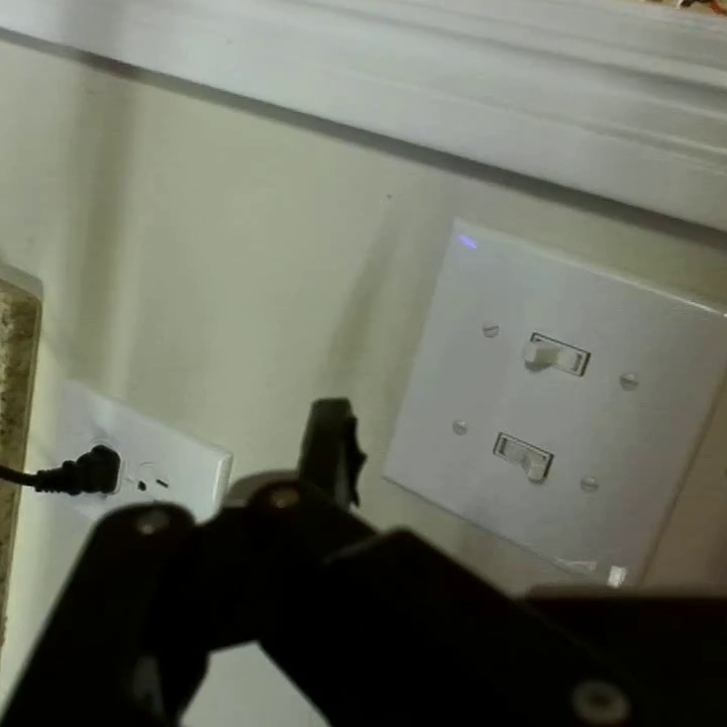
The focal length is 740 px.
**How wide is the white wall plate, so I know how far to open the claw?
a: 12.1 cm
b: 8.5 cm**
a: 12.1 cm

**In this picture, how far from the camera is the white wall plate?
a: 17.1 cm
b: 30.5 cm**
b: 30.5 cm

